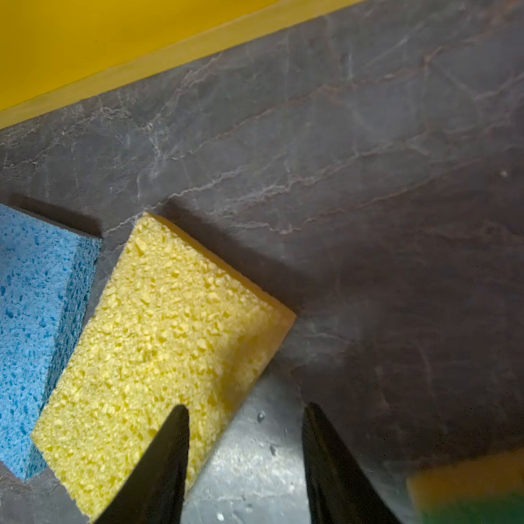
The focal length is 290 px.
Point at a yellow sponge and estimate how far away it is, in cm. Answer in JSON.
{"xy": [184, 335], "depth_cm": 11.4}
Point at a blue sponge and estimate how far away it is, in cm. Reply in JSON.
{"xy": [35, 271], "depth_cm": 15.4}
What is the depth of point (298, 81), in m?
0.120
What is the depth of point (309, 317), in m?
0.113
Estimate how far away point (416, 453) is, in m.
0.098
